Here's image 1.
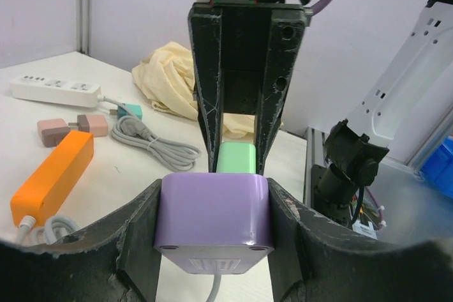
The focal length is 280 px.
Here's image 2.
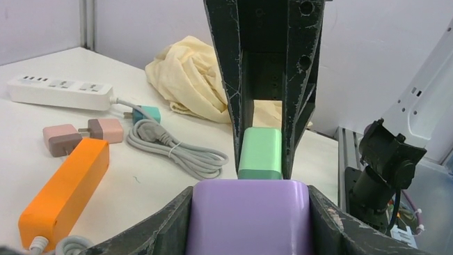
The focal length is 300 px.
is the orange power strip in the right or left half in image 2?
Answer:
left
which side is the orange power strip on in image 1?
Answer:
left
